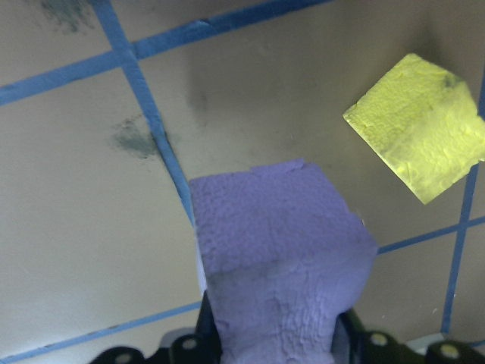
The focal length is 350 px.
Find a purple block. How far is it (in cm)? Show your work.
Position in the image: (286, 253)
Edges: (207, 281), (376, 249)
Apparent size = √((376 − 207)² + (281 − 249)²) = 172 px
Actual size ≈ 5.4 cm
Depth = focal length × actual size / apparent size = 350 × 5.4 / 172 = 11.0 cm
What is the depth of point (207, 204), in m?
0.127
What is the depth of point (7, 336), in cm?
32.3
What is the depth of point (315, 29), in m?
0.216
